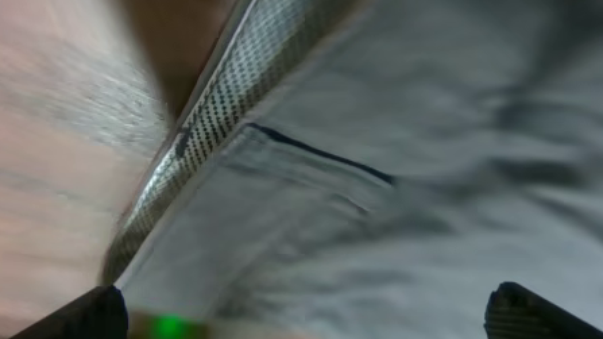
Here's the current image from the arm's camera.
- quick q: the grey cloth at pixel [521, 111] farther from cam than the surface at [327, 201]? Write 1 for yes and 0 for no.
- 0
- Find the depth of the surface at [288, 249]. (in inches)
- 5.9 in.
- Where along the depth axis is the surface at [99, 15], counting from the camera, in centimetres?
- 8.7 cm or so.
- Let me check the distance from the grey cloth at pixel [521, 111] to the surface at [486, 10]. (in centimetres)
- Approximately 3.3 cm.
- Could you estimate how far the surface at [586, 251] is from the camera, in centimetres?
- 16.3 cm.
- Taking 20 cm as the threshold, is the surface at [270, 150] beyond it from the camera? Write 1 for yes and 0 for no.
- 0
